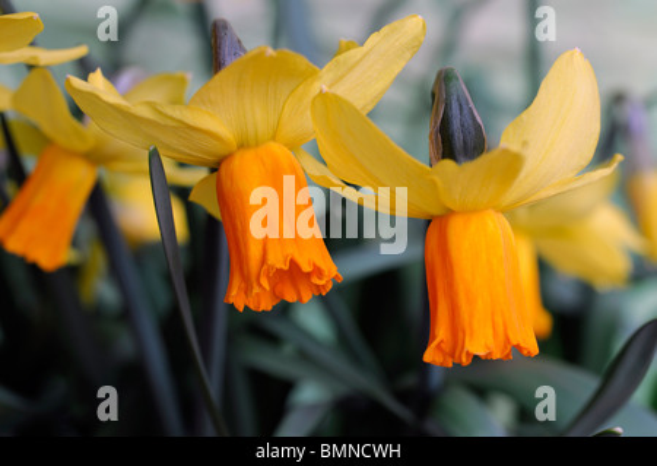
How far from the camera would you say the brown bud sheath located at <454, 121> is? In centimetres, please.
16.5 cm

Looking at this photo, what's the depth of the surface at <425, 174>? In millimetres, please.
161 mm

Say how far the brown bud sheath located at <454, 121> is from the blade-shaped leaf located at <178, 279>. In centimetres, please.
5.5 cm

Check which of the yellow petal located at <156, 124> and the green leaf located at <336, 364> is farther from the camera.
the green leaf

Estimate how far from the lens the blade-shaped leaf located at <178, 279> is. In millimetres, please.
166 mm

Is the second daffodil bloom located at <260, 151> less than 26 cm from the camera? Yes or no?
yes

